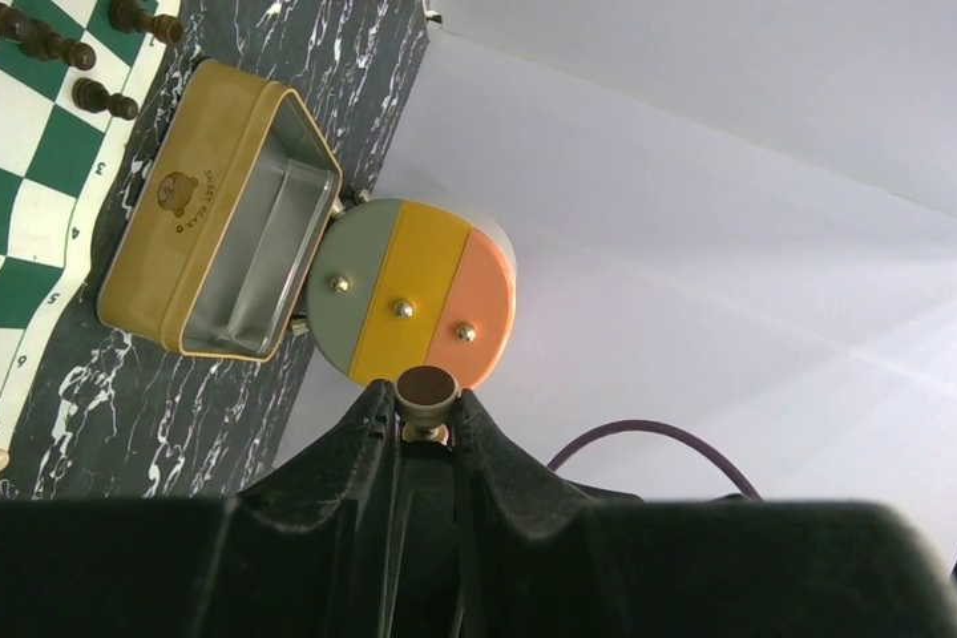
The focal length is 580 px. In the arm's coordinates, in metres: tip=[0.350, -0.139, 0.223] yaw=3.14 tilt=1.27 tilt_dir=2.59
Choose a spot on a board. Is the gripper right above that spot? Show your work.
Board: pixel (0, 158)
Going straight down, the gripper lands: left of the picture
Error right in the picture ≈ 0.034 m
Error up in the picture ≈ -0.076 m
Picture right, in the arm's axes = (cos(yaw), sin(yaw)) = (cos(3.14), sin(3.14)) = (-1.000, 0.002)
Picture up, in the arm's axes = (-sin(yaw), cos(yaw)) = (-0.002, -1.000)
Move = error right * picture right + error up * picture up = 0.034 * (-1.000, 0.002) + (-0.076) * (-0.002, -1.000) = (-0.034, 0.076) m
Goal = tip + move = (0.350, -0.139) + (-0.034, 0.076) = (0.316, -0.063) m
Length of the move = sqrt((-0.034)^2 + 0.076^2) = 0.083 m
Lined up (within 0.02 m)? 0.083 >= 0.02, so no
